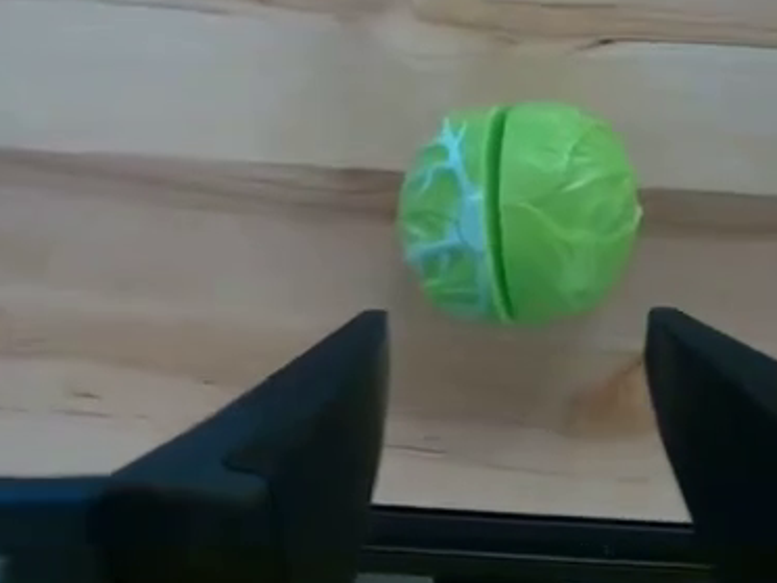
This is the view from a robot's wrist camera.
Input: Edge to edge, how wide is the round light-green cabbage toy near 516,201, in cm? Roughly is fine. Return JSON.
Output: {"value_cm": 5}
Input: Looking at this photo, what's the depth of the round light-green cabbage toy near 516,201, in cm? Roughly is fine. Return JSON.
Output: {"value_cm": 13}
